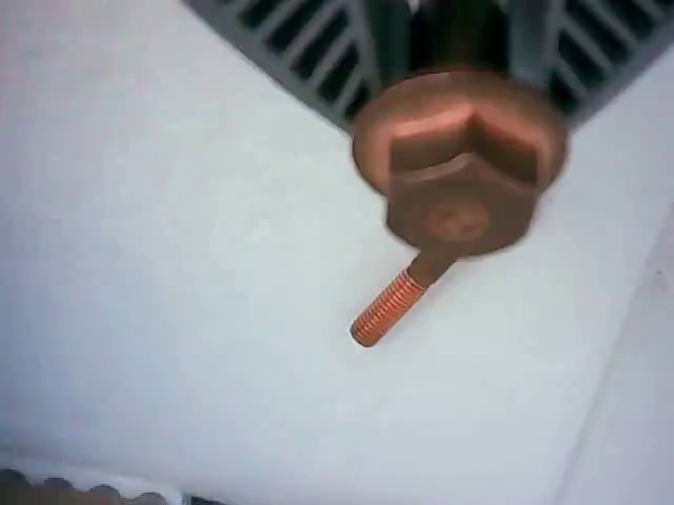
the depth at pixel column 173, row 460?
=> 11.1 in.
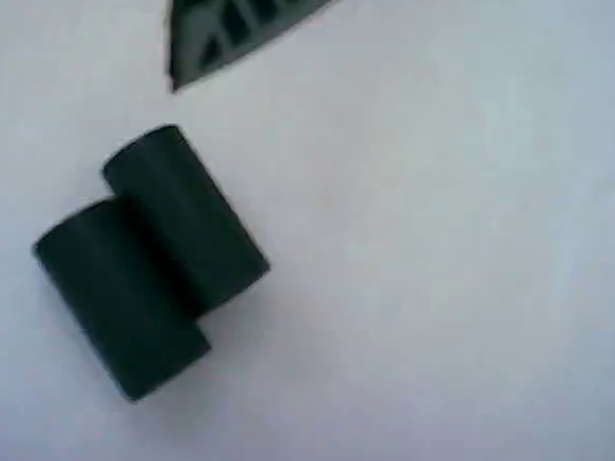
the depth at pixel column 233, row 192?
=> 6.7 in.
